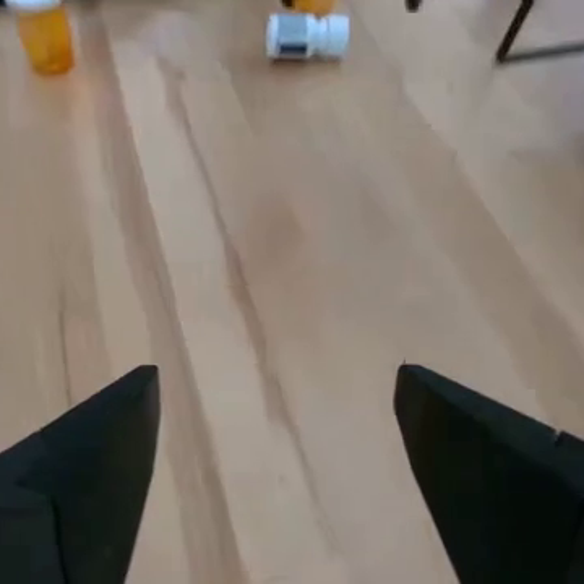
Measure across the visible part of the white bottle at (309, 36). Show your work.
Actual span ≈ 6.9 cm
Edge pixels: (266, 36), (347, 36)
Span in the image = 347 - 266 = 81 px
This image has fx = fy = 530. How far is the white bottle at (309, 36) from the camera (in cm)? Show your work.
Distance from the camera = focal length × actual span / span in the image = 530 × 6.9 / 81 = 45.1 cm
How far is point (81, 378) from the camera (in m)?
0.31
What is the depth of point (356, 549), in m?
0.26
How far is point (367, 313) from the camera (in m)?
0.33
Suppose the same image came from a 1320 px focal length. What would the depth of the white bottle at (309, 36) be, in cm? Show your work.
Distance from the camera = focal length × actual span / span in the image = 1320 × 6.9 / 81 = 112.4 cm
